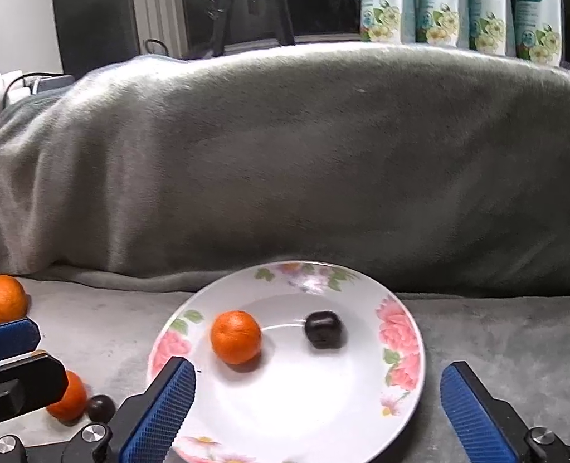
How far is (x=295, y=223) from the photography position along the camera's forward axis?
10.44 inches

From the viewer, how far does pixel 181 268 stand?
0.319 m

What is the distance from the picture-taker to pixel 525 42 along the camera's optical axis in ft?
0.933

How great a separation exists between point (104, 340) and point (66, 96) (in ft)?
0.768

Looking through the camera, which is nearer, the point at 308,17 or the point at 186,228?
the point at 186,228

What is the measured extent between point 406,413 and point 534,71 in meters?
0.232

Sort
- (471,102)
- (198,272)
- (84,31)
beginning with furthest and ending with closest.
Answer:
1. (84,31)
2. (198,272)
3. (471,102)

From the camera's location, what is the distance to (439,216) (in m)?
0.233

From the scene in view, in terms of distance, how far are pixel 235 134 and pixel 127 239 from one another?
158 millimetres

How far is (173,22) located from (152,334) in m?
0.987

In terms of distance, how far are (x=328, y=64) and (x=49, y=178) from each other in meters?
0.270

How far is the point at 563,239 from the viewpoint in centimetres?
21.0

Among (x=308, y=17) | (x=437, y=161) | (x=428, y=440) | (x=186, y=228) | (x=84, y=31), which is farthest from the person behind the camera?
(x=308, y=17)

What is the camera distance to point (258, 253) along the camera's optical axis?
0.959ft

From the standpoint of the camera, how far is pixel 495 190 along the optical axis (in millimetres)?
211

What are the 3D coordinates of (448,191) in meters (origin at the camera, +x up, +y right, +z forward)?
(0.030, 0.114, 0.222)

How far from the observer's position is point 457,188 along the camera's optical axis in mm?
219

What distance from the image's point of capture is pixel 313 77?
0.674 ft

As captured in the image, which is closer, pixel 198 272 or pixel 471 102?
pixel 471 102

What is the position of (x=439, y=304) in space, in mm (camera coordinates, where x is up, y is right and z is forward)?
(-57, 125, 254)

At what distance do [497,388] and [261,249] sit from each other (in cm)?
21.3

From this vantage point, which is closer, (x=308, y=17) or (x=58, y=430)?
(x=58, y=430)

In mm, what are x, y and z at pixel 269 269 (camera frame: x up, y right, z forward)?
(-31, -12, 276)
